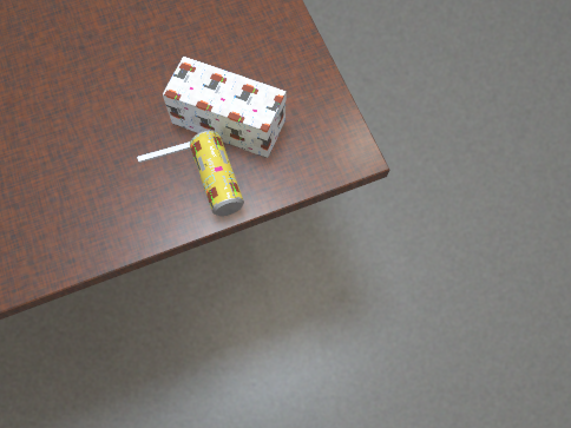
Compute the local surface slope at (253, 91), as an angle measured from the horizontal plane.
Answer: 0°.
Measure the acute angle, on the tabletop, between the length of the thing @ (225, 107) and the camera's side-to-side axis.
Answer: 22°.
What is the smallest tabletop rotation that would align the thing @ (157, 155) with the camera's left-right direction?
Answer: 18°.
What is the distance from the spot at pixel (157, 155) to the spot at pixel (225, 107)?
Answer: 150 millimetres.
